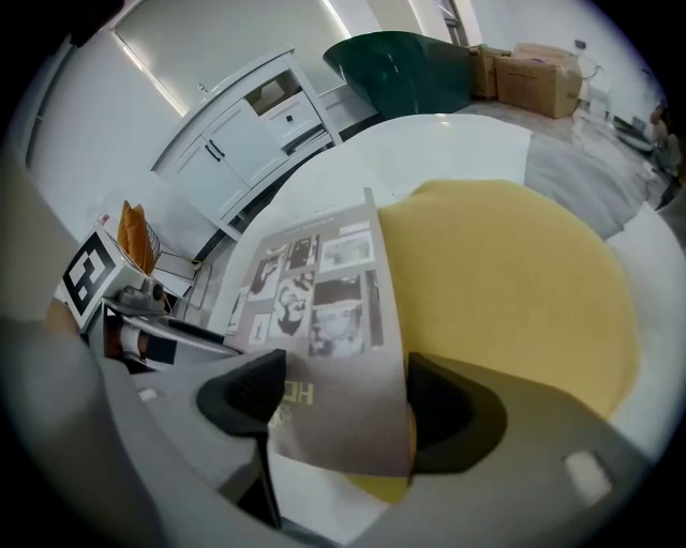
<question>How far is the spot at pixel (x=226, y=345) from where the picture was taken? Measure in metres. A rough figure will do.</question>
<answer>0.13</answer>
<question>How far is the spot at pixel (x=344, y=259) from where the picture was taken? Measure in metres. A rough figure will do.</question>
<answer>0.13</answer>
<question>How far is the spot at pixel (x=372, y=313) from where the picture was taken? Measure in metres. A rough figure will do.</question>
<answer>0.10</answer>
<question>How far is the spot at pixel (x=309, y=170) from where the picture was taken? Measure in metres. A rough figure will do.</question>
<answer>0.36</answer>
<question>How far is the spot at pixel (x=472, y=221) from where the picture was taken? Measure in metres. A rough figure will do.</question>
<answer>0.13</answer>
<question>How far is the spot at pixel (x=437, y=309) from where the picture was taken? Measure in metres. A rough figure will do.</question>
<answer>0.11</answer>
